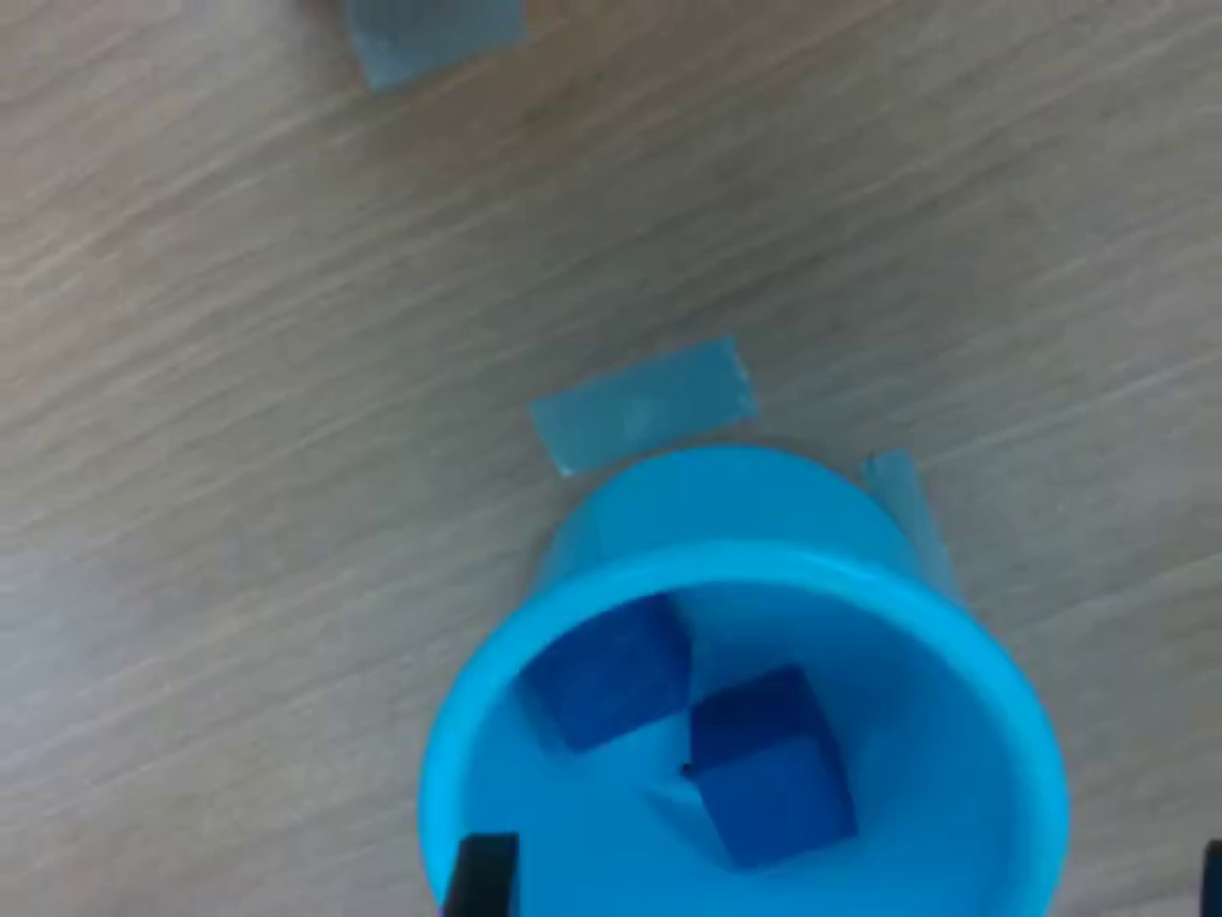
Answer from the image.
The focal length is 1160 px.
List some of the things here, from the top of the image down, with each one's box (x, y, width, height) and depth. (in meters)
1. blue tape piece: [531, 336, 225, 140]; 0.237 m
2. blue cup: [420, 447, 649, 470]; 0.166 m
3. blue tape piece: [861, 449, 101, 155]; 0.238 m
4. blue cube: [523, 596, 168, 157]; 0.226 m
5. blue cube: [687, 667, 170, 200]; 0.225 m

